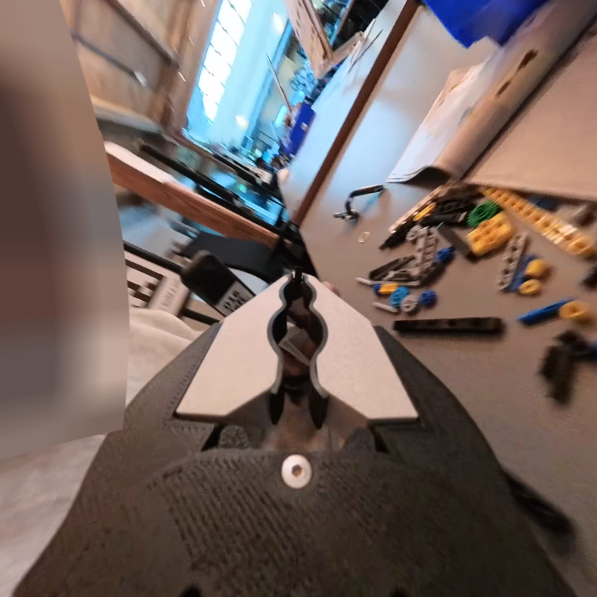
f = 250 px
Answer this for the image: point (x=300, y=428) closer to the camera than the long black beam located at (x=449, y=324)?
no
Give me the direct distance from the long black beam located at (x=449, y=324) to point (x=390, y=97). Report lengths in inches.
21.6in
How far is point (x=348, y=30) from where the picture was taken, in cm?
339.6cm
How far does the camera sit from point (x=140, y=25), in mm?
3439mm
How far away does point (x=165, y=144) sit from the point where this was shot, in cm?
497.9cm
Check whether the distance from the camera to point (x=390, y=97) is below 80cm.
yes
